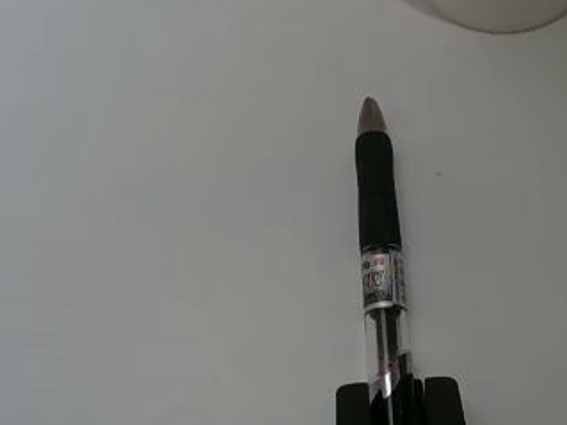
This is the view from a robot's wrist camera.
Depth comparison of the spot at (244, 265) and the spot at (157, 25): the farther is the spot at (157, 25).
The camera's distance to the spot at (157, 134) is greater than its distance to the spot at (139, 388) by 0.03 metres.
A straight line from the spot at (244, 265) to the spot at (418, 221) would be 0.05 metres long.
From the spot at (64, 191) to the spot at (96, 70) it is 0.04 metres.
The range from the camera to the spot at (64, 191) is 0.20 metres.
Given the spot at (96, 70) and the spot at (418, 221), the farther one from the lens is the spot at (96, 70).
